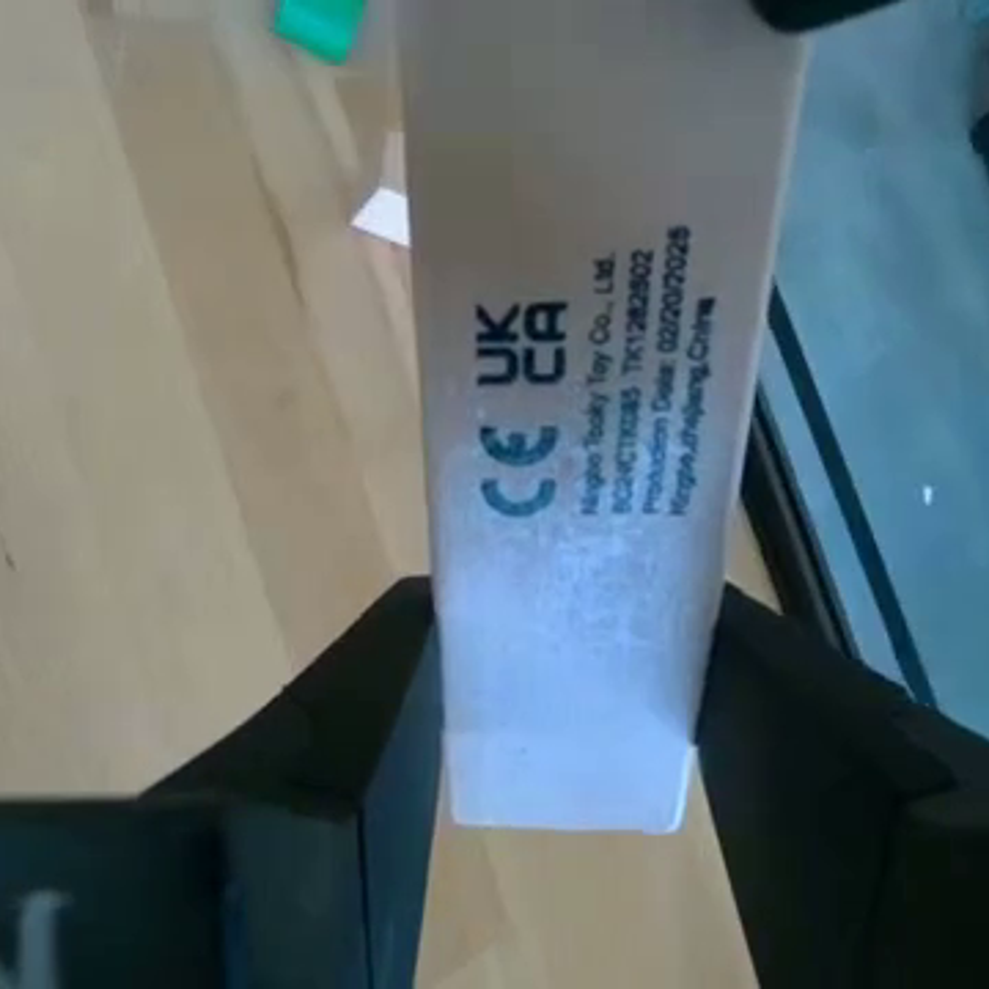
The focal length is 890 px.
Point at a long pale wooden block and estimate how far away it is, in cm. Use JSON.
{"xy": [592, 385], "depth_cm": 7.8}
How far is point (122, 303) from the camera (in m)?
0.31
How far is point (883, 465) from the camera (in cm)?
193.2
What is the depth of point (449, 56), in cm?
6.4
